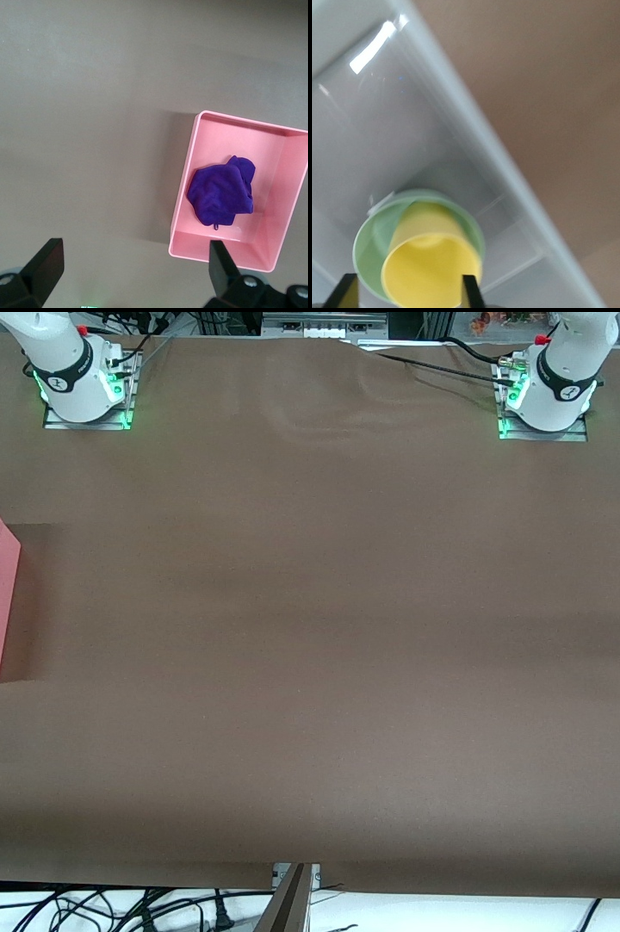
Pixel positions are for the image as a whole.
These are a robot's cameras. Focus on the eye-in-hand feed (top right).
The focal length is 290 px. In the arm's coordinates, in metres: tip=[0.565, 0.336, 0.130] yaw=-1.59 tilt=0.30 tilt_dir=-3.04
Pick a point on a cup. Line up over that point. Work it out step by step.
Cup: pixel (429, 265)
Spot straight below the gripper: (411, 231)
Offset right in the picture: about 0.014 m
Offset up in the picture: about -0.062 m
Picture right, in the arm's axes = (cos(yaw), sin(yaw)) = (cos(-1.59), sin(-1.59)) = (-0.019, -1.000)
Picture up, in the arm's axes = (-sin(yaw), cos(yaw)) = (1.000, -0.019)
Move = offset right * picture right + offset up * picture up = 0.014 * (-0.019, -1.000) + (-0.062) * (1.000, -0.019) = (-0.062, -0.013) m
Goal = tip + move = (0.565, 0.336) + (-0.062, -0.013) = (0.503, 0.323) m
Distance to move = sqrt((-0.062)^2 + (-0.013)^2) = 0.063 m
Already lined up (within 0.02 m)? 0.063 >= 0.02, so no
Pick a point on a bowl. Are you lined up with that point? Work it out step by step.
Bowl: pixel (374, 235)
Spot straight below the gripper: (411, 231)
Offset right in the picture: about -0.043 m
Offset up in the picture: about -0.052 m
Picture right, in the arm's axes = (cos(yaw), sin(yaw)) = (cos(-1.59), sin(-1.59)) = (-0.019, -1.000)
Picture up, in the arm's axes = (-sin(yaw), cos(yaw)) = (1.000, -0.019)
Move = offset right * picture right + offset up * picture up = -0.043 * (-0.019, -1.000) + (-0.052) * (1.000, -0.019) = (-0.051, 0.044) m
Goal = tip + move = (0.565, 0.336) + (-0.051, 0.044) = (0.514, 0.380) m
Distance to move = sqrt((-0.051)^2 + 0.044^2) = 0.067 m
Lined up (within 0.02 m)? 0.067 >= 0.02, so no
